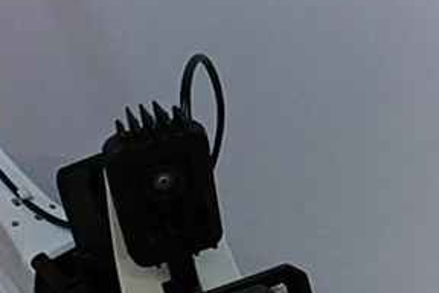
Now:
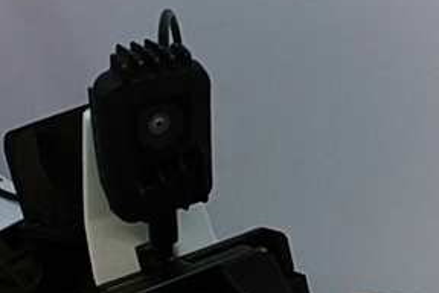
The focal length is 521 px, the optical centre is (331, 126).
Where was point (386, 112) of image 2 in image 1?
[421, 139]
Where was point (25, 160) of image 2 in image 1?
[77, 195]
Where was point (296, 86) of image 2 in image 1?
[335, 112]
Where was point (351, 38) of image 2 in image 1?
[389, 67]
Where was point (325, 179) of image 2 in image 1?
[360, 202]
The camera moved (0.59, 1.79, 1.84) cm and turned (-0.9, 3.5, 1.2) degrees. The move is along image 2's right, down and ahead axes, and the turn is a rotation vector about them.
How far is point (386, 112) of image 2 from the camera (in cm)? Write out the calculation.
In image 1: (421, 139)
Lens distortion: small
Without the rotation = (421, 139) rotated by (0.9, -3.5, -1.2) degrees = (389, 129)
Shift in y = 129 - 112 = 17 px
Pixels from centre = 129 - 126 = 3 px
Depth = (focal length · move down - pixels from centre · move ahead) / shift = (521 · 1.79 - 3 · 1.84) / 17 = (932.59 - 5.52) / 17 = 927.07 / 17 = 54.5 cm
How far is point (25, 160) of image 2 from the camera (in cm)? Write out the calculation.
In image 1: (77, 195)
Lens distortion: too large to triangulate
Depth by eye ≈ 22.2 cm
